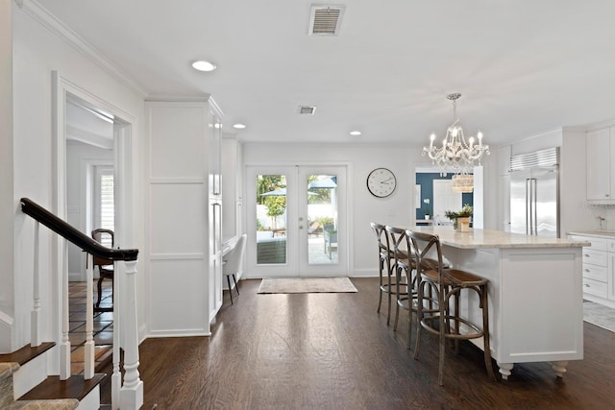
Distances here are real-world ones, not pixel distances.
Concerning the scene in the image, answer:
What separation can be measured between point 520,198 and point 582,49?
3.59 meters

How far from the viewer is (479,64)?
2.59 meters

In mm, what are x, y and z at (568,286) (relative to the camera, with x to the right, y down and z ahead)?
(1889, 592, 2418)

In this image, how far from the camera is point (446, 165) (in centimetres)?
382

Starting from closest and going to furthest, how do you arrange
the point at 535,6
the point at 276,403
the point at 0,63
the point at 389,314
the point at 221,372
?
the point at 0,63
the point at 535,6
the point at 276,403
the point at 221,372
the point at 389,314

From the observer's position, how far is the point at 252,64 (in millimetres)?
2609

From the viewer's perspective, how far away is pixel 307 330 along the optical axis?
3.43 m

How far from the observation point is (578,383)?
2.42 meters

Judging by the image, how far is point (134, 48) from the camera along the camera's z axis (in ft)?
7.71

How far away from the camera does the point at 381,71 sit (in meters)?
2.73

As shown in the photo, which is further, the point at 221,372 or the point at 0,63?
the point at 221,372

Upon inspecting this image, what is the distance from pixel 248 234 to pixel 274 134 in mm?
1814

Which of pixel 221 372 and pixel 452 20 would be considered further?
pixel 221 372

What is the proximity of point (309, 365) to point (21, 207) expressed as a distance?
2.19m

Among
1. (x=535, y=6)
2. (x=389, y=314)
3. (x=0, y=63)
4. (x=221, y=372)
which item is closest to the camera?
(x=0, y=63)

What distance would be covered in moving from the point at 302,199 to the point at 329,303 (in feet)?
7.03

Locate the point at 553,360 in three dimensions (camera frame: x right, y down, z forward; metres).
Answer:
(1.78, 1.13, 2.42)

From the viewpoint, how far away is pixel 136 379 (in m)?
2.06

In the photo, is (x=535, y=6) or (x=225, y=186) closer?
(x=535, y=6)

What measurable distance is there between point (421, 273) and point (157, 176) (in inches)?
104

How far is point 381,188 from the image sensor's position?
6.00m

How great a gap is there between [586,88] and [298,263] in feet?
14.8

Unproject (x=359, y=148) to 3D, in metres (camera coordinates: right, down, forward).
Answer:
(0.94, -1.01, 5.97)
